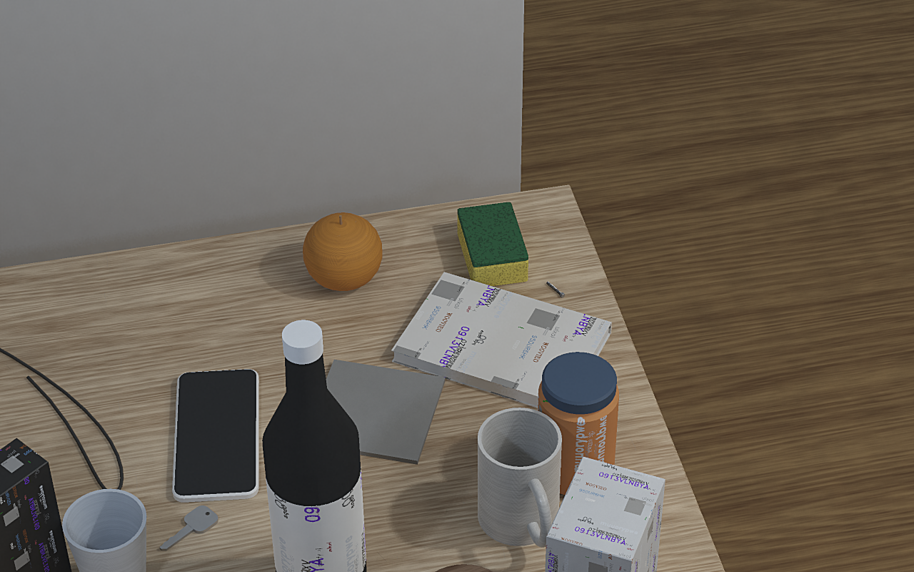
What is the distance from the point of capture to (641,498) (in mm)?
1569

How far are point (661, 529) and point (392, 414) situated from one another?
0.895ft

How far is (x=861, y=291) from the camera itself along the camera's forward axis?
2.895 metres

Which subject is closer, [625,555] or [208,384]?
[625,555]

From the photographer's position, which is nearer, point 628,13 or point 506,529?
point 506,529

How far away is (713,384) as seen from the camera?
2760 millimetres

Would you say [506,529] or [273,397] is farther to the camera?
[273,397]

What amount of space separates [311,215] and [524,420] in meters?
0.713

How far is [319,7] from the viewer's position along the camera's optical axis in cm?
218.7

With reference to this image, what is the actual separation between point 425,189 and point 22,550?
88.5cm

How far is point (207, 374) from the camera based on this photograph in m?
1.889

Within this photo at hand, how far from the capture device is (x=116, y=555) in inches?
64.42

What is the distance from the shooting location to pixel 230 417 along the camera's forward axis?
72.78 inches

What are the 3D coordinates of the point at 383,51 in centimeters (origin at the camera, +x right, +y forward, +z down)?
(-8.1, 224.5, -26.0)

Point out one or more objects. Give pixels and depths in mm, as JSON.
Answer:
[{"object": "mug", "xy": [518, 491], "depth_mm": 1697}, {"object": "key", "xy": [193, 524], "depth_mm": 1761}]

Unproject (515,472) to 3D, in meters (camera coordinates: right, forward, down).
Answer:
(0.048, 1.681, 0.155)

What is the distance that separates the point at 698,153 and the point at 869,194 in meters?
0.268

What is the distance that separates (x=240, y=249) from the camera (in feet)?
6.660
